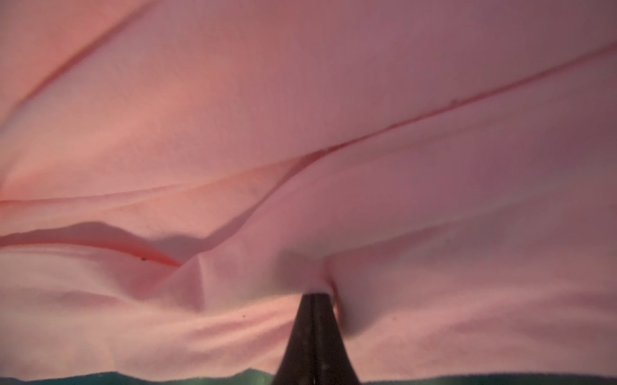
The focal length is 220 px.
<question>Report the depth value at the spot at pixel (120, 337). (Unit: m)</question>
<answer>About 0.126 metres from the camera.</answer>
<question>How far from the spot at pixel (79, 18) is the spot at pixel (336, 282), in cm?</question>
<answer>11.2 centimetres or so.</answer>
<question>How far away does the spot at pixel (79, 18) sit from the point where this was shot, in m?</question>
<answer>The depth is 0.060 metres.</answer>
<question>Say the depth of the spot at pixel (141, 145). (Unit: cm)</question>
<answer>Approximately 7.5 centimetres.</answer>
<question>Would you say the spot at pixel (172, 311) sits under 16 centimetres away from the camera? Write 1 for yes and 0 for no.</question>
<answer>1</answer>
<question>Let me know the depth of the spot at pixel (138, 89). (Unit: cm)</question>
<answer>It's about 6.6 centimetres away.</answer>
